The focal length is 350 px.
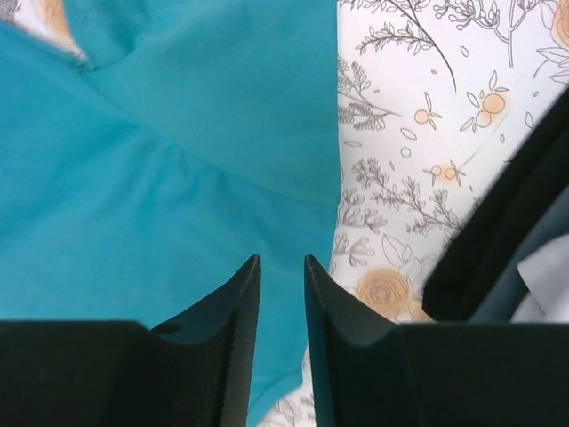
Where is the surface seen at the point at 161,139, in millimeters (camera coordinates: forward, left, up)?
(218, 77, 49)

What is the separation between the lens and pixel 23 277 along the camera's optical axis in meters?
0.250

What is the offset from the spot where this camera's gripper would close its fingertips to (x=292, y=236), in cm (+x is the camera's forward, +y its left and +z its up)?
(8.4, -0.7, 0.7)

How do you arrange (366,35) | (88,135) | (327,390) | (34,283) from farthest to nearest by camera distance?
1. (34,283)
2. (88,135)
3. (366,35)
4. (327,390)

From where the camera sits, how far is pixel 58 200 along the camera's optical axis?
0.763 feet

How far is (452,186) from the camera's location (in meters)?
0.220

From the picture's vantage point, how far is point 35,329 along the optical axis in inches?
1.31

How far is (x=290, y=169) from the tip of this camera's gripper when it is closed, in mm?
88

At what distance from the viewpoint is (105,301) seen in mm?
251

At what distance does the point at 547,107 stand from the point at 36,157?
1.048ft

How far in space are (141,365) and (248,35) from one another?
0.201 m

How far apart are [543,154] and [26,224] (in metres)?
0.333

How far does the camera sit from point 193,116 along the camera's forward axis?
0.697ft

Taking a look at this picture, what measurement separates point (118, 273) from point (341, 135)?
179 millimetres

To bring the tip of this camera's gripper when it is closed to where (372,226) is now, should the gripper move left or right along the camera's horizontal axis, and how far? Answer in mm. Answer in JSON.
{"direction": "right", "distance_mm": 59}

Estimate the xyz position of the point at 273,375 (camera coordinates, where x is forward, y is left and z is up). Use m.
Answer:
(0.264, 0.009, -0.120)

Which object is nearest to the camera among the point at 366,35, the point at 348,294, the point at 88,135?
the point at 348,294

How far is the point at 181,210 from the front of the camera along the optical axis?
231 mm

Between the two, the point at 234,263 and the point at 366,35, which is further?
the point at 234,263

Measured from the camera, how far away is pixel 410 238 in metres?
0.231

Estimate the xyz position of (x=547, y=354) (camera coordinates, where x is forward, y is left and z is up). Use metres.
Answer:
(0.031, -0.024, -0.012)

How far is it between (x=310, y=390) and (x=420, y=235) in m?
0.145

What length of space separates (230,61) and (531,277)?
20.1cm

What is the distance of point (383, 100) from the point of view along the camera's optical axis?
0.208 metres

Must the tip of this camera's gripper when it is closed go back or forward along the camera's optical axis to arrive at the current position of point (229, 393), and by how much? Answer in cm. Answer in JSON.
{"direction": "back", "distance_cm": 7.4}

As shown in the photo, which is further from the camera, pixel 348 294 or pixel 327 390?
pixel 348 294

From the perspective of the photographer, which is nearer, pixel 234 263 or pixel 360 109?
pixel 360 109
